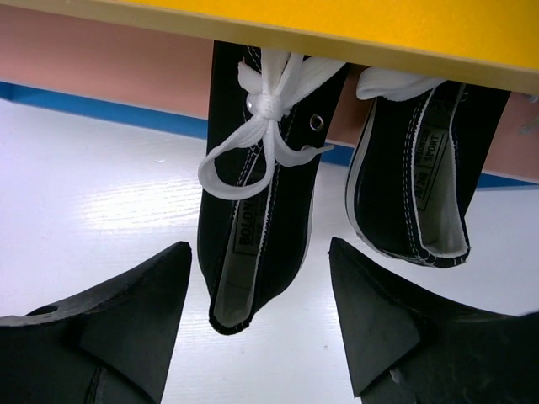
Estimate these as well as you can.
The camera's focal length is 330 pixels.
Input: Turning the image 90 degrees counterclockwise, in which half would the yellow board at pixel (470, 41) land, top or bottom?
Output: top
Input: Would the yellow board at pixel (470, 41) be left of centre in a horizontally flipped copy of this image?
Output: yes
